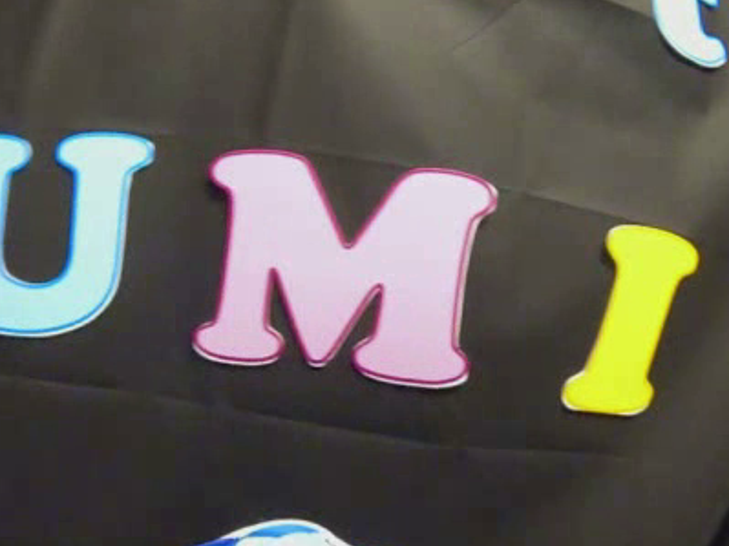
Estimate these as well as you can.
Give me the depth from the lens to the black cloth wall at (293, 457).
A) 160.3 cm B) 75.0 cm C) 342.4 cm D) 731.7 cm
B)
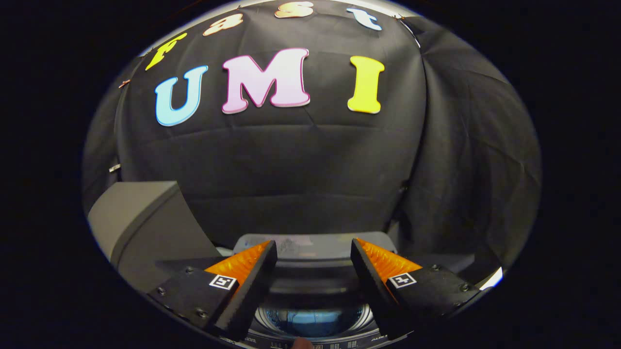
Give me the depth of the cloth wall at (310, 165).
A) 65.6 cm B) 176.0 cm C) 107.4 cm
A)
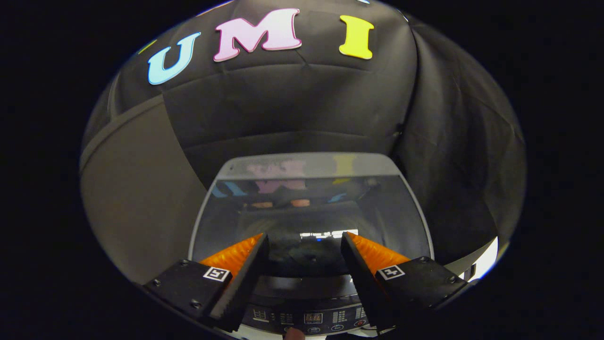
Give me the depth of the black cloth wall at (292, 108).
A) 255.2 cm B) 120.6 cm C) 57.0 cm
C)
